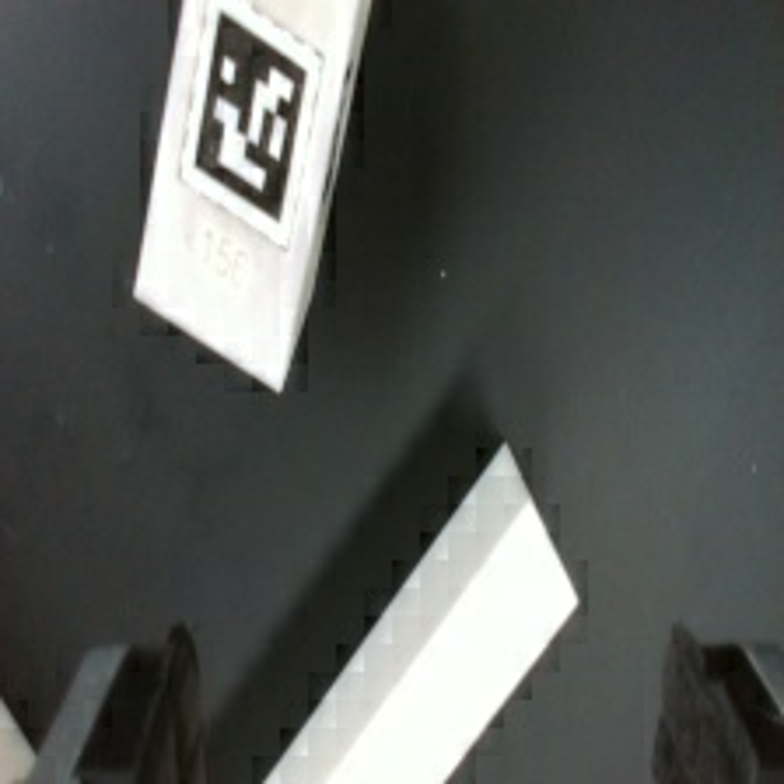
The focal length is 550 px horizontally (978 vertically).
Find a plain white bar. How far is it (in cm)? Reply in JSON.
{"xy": [439, 631], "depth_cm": 14.3}
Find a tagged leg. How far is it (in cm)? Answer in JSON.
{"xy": [253, 176], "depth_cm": 12.5}
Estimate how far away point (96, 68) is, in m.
0.153
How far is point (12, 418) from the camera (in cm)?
16.4
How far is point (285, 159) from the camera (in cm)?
12.5
